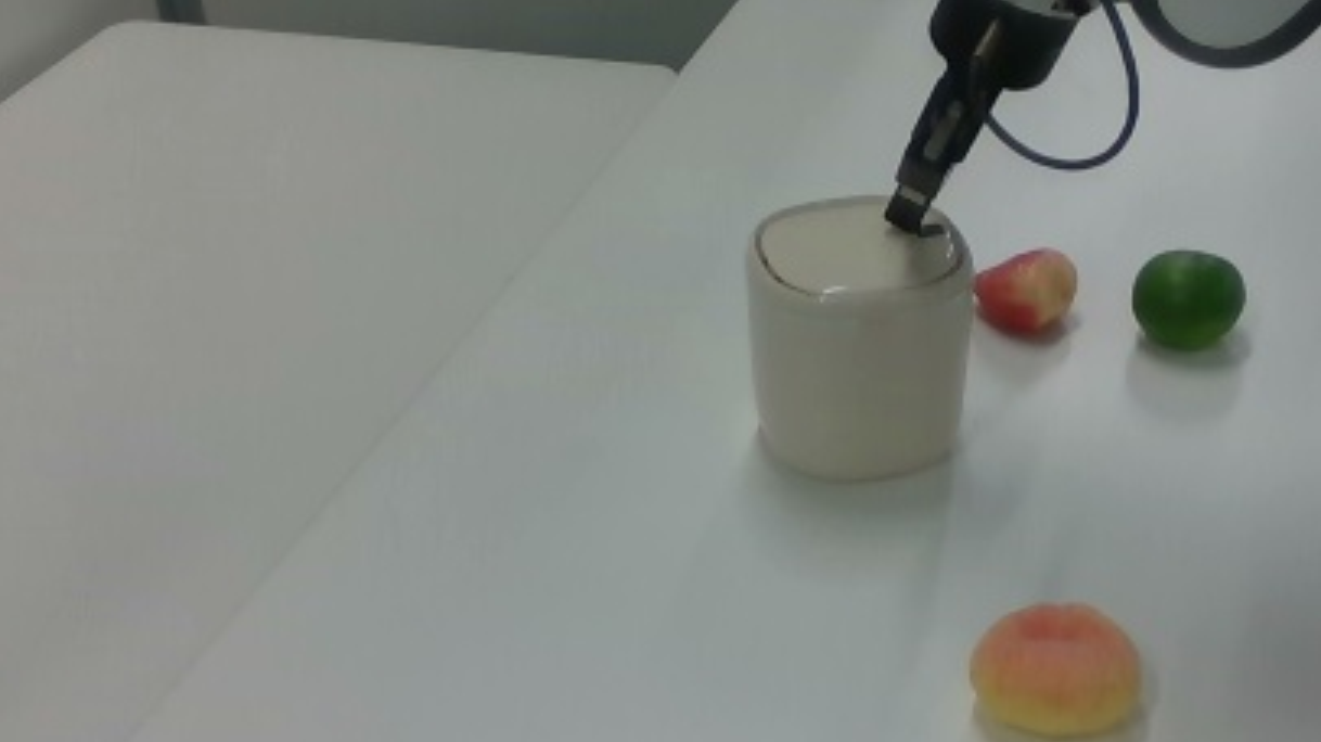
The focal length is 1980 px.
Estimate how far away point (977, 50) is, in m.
1.09
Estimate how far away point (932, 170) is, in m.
1.13
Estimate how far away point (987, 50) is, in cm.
108.3
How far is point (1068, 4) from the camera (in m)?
1.05
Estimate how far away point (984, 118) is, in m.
1.13
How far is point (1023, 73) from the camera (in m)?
1.09
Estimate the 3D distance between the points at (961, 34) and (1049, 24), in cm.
4.7
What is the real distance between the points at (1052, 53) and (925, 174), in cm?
9.7
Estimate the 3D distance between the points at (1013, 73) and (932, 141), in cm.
5.7
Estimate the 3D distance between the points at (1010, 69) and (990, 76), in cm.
1.1
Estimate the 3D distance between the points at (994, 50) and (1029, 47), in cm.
1.9
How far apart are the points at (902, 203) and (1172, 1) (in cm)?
28.4
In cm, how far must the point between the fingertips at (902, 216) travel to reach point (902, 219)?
1.6
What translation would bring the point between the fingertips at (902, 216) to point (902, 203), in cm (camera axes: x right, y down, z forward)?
-0.3, -0.4, -2.3
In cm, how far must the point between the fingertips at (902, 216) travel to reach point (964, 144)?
8.0
